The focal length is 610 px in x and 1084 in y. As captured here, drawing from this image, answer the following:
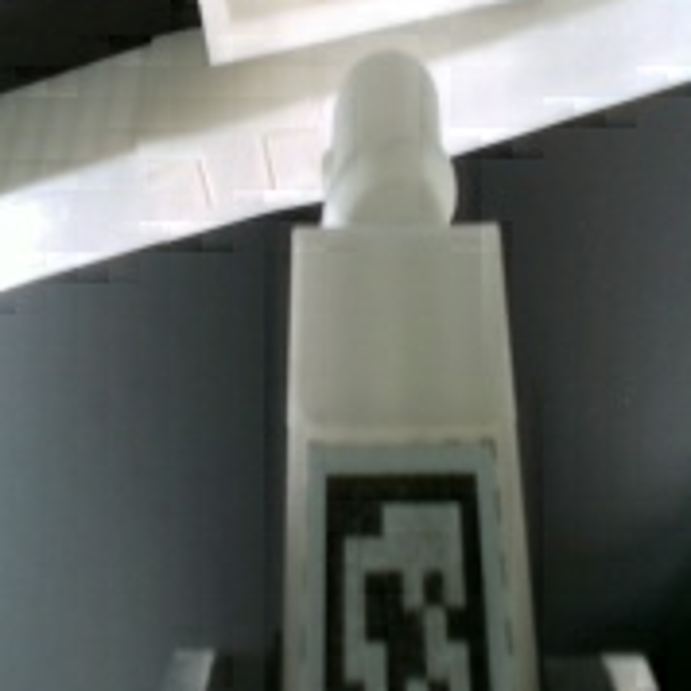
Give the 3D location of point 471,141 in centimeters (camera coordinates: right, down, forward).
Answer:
(3.8, -3.4, 18.3)

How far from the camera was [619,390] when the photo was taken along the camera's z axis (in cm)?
29.0

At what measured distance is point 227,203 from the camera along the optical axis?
189 millimetres

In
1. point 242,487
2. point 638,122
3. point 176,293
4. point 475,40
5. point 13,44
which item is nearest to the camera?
point 475,40

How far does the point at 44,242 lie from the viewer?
0.19 metres

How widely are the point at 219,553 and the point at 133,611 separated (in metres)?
0.06

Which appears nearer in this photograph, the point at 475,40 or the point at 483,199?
the point at 475,40

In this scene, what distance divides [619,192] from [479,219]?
0.176ft

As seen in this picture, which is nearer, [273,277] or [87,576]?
[273,277]

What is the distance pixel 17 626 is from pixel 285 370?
0.20 meters

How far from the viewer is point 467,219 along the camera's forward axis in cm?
23.8

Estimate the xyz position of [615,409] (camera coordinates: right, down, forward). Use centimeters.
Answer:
(13.2, 1.8, 29.6)

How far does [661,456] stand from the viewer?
316 mm

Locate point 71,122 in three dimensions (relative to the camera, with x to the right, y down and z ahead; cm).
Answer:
(-8.3, -3.8, 19.1)

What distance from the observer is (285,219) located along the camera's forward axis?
0.761 ft

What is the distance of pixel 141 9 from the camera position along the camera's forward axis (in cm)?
19.3

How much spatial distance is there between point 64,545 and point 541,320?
244 millimetres

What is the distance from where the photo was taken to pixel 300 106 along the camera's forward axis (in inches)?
6.95

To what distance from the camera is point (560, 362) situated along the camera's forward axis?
0.914 ft

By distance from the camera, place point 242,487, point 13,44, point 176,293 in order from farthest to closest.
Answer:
point 242,487
point 176,293
point 13,44

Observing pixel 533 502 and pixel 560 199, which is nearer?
pixel 560 199

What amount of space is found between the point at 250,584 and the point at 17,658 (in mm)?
143
